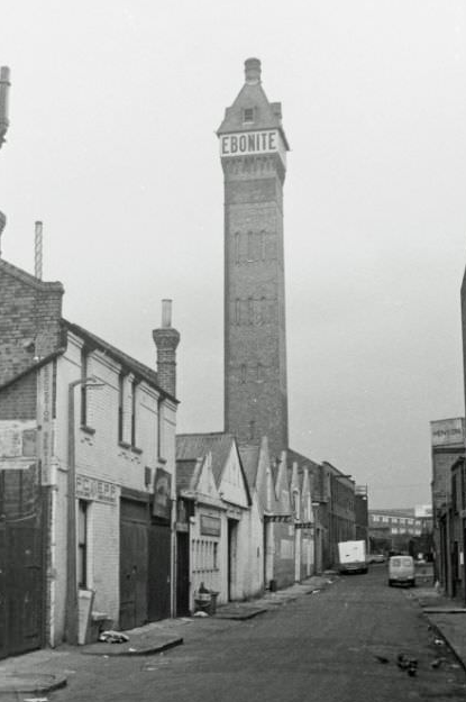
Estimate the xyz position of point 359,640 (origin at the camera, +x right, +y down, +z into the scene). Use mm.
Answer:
(2507, 5714, 19480)

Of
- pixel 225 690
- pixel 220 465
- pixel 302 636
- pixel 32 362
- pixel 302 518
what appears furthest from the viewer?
pixel 302 518

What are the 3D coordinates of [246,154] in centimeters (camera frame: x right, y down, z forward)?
(93, -1373, 7151)

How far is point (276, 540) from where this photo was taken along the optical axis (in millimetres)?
48889

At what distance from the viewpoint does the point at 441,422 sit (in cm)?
7559

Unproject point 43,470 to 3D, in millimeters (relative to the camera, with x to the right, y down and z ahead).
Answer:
(-3311, 2075, 17315)

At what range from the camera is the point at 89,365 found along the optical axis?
19.5 metres

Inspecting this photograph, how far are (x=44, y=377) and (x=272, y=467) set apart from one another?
3961 centimetres

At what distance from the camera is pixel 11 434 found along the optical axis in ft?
57.6

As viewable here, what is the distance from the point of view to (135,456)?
22.9 meters

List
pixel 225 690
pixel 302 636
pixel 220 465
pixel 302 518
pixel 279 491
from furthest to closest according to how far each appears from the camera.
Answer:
1. pixel 302 518
2. pixel 279 491
3. pixel 220 465
4. pixel 302 636
5. pixel 225 690

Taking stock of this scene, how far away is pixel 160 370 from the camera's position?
29.9 meters

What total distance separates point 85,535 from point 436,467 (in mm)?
46595

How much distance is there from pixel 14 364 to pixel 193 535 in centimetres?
1315

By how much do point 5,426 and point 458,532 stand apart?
23817 mm

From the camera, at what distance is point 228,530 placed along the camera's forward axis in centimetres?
3632

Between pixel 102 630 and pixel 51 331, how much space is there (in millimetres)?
5709

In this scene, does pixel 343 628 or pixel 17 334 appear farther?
pixel 343 628

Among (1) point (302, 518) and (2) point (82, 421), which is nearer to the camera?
(2) point (82, 421)

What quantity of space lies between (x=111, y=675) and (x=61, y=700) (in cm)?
245

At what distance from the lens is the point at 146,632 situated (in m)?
21.1

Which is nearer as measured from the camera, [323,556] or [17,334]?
[17,334]

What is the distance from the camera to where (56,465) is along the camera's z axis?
17.5 meters
